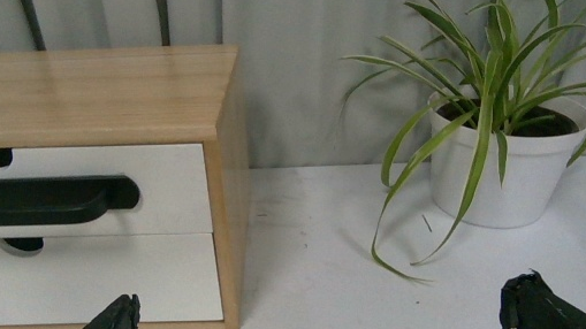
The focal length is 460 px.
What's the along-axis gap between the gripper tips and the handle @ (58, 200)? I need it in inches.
8.0 inches

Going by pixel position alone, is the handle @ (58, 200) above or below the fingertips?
Above

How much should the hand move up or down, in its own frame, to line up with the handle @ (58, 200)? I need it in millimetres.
Down by 98 millimetres

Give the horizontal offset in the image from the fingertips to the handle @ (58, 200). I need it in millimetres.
Left by 158 millimetres

